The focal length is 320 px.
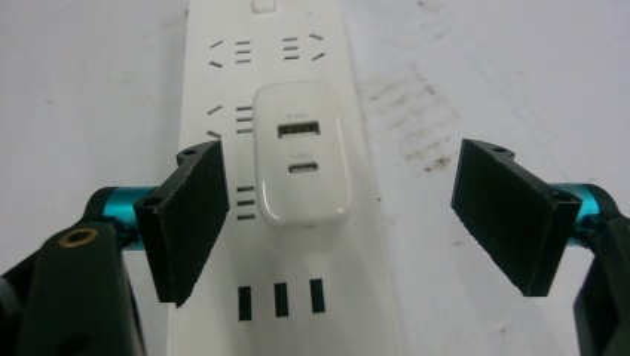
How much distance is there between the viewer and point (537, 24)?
22.2cm

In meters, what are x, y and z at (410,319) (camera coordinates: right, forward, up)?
(0.044, 0.149, -0.066)

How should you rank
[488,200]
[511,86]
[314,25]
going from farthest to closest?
[511,86]
[314,25]
[488,200]

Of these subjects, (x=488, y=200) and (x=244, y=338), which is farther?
(x=244, y=338)

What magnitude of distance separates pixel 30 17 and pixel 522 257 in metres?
0.31

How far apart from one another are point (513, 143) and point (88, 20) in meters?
0.28

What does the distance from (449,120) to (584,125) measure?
81mm

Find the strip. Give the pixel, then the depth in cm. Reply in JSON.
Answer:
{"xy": [288, 312], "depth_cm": 12.2}

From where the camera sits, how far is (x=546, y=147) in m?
0.18

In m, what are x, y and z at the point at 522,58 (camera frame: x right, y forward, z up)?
(0.136, 0.211, 0.078)

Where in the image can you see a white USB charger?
(302, 165)

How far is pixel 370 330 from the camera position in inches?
4.70

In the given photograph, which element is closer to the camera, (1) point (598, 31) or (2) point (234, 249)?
(2) point (234, 249)

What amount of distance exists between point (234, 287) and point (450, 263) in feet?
0.34

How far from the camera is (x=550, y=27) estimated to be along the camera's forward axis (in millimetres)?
222

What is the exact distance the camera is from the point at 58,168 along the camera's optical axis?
0.17 metres

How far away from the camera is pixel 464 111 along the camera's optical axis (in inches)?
7.62

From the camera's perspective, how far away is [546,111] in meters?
0.20

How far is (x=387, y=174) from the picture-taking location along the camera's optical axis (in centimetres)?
17.7
